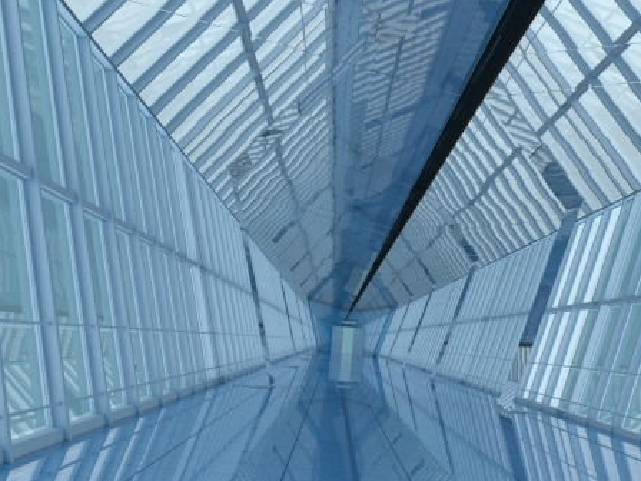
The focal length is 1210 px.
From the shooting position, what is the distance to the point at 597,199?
84.7 ft

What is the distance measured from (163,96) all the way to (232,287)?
763cm

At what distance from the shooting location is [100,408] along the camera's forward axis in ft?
43.2

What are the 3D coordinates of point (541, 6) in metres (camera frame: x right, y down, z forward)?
(1.68, -1.74, 9.03)

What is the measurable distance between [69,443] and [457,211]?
602 inches

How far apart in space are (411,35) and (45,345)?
4.23m

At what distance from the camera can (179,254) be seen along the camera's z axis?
888 inches

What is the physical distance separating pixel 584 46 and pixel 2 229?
52.4 feet

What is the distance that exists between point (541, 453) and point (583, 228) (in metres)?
11.5

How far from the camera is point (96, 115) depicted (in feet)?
50.6

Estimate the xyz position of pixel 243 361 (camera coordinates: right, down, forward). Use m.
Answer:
(-1.53, 2.31, 25.65)

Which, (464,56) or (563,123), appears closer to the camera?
(464,56)

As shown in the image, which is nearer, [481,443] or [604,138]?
[481,443]

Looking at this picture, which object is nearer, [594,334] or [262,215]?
[594,334]

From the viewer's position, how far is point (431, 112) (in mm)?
13969

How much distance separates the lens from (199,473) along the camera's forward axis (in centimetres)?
963

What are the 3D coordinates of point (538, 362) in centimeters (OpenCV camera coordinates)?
(440, 236, 2558)

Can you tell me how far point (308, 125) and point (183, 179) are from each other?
331 inches

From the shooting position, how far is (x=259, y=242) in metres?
45.0

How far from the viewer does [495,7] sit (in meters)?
9.20

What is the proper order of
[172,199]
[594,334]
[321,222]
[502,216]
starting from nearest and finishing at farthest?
[172,199] < [594,334] < [502,216] < [321,222]

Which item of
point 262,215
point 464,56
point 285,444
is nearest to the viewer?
point 464,56

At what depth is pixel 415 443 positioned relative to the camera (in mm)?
14623
